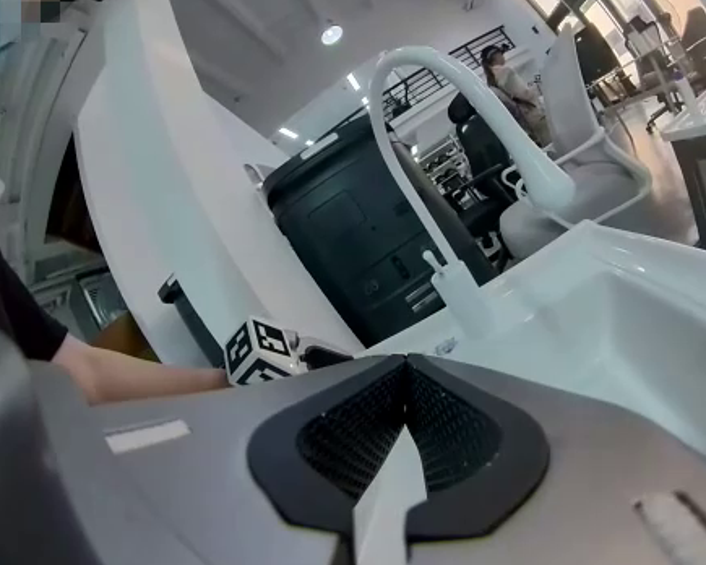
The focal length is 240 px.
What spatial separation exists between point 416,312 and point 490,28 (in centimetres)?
727.3

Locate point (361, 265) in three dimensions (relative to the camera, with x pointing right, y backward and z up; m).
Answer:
(0.025, -0.790, 0.054)

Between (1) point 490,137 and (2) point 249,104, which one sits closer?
(1) point 490,137

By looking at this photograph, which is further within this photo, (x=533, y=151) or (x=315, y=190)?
(x=315, y=190)

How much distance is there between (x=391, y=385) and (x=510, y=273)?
36.7 cm

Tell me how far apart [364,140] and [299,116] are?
5.49 m

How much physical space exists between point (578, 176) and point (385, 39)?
6029 millimetres

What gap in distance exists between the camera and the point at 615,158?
1.111 feet

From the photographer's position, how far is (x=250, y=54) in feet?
12.07

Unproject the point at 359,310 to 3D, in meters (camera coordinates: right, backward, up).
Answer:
(0.020, -0.828, -0.094)

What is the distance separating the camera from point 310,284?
2.464 feet

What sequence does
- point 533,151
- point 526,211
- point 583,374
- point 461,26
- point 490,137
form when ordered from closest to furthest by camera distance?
1. point 533,151
2. point 583,374
3. point 526,211
4. point 490,137
5. point 461,26

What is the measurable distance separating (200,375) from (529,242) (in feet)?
2.56

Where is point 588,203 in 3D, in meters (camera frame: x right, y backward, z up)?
(0.614, -0.435, 0.183)

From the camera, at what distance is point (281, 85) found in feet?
14.51

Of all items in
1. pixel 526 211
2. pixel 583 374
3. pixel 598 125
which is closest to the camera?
pixel 583 374

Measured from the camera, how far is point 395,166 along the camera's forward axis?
0.939ft

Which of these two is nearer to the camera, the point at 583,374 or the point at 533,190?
the point at 533,190

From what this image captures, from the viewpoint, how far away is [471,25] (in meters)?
3.32

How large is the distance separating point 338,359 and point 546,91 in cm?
113.8

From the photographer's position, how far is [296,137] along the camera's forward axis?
5.12 m

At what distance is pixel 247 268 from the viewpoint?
1.874ft

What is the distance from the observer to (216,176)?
23.66 inches
